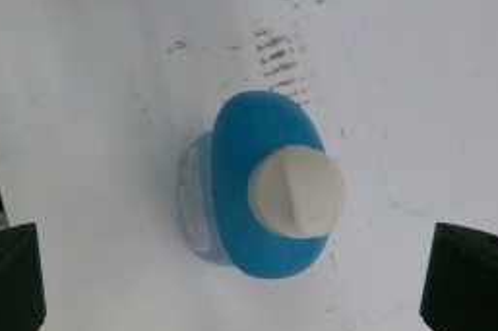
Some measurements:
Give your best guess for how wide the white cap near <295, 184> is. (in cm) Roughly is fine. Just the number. 3
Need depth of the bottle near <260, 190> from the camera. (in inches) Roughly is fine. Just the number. 6
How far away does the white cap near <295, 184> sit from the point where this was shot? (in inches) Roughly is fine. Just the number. 5
